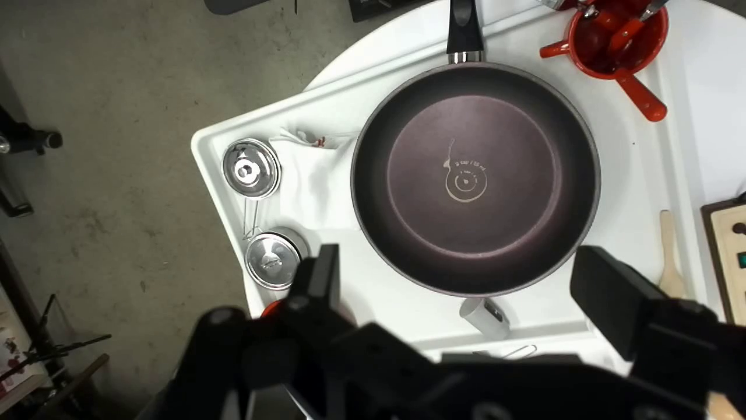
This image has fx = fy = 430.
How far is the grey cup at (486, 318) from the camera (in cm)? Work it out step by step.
Actual size ≈ 4.8 cm
Endpoints: (477, 329), (497, 305)
Size in the image = √((497 − 477)² + (329 − 305)²) = 31 px
Depth = focal length × actual size / size in the image = 430 × 4.8 / 31 = 66.6 cm
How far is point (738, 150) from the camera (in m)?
0.517
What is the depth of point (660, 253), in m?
0.581
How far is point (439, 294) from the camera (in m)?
0.690
